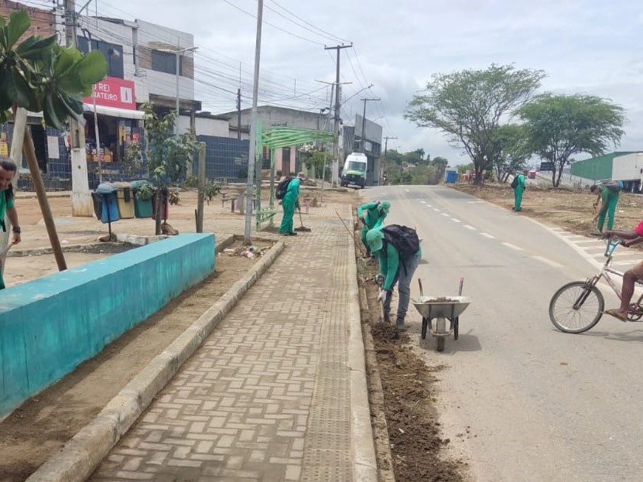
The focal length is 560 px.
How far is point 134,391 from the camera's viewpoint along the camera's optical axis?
3.93 m

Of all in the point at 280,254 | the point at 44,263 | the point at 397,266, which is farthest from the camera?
the point at 280,254

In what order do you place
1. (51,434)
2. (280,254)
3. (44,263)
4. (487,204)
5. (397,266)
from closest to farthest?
(51,434), (397,266), (44,263), (280,254), (487,204)

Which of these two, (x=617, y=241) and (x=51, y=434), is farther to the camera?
(x=617, y=241)

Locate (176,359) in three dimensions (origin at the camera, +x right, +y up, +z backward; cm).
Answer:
(-124, -101, -472)

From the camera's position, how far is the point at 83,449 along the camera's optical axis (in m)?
3.10

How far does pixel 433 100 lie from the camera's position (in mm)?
40695

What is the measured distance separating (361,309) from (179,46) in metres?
36.7

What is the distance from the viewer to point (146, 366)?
4.56m

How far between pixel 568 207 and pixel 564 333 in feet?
70.6

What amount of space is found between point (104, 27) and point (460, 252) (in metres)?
31.4

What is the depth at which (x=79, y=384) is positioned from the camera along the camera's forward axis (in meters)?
4.29

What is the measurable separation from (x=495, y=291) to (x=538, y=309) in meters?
1.19

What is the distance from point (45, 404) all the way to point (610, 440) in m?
3.95

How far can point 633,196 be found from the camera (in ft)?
116

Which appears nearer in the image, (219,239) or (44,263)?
(44,263)

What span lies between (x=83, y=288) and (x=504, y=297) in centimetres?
605

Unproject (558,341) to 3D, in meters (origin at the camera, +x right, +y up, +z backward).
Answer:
(2.60, -1.10, -6.24)

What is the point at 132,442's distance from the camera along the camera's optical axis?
3.48m

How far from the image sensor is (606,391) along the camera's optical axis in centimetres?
481

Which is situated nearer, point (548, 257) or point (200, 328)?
point (200, 328)

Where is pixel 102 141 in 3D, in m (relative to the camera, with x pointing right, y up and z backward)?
(-12.13, 5.53, -30.40)

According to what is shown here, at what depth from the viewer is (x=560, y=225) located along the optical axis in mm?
19063
